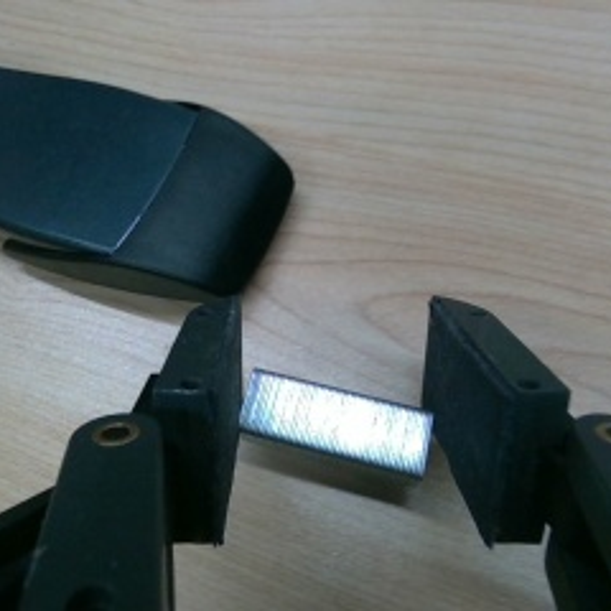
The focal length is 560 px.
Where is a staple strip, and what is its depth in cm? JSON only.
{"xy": [334, 423], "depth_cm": 8.7}
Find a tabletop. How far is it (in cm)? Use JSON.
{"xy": [576, 154], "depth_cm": 13.8}
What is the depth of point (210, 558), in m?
0.110
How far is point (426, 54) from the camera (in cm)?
15.7
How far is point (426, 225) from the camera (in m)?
0.135
